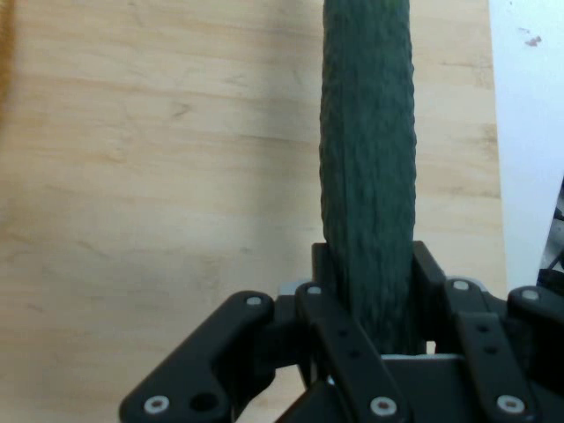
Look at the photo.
Estimate the camera's range to the cutting board at pixel 159,175. Give it in mm. Reply in plain English. The cutting board at pixel 159,175 is at a depth of 287 millimetres.
I'd like to know which is nearer the camera: point 310,321 or point 297,161. Reply in plain English. Of point 310,321 and point 297,161, the camera is closer to point 310,321.
Tell me the distance from the viewpoint to point 267,161. Give it in mm. Reply in plain English. Looking through the camera, point 267,161 is about 297 millimetres away.
Distance of point 6,210 from the lens (mm)? Reply in plain English. The estimated depth of point 6,210 from the camera is 271 millimetres.
What distance separates point 310,321 from the cutting board at pixel 159,175 (mm)? Reply in plain English. Measured point to point, point 310,321 and the cutting board at pixel 159,175 are 181 millimetres apart.
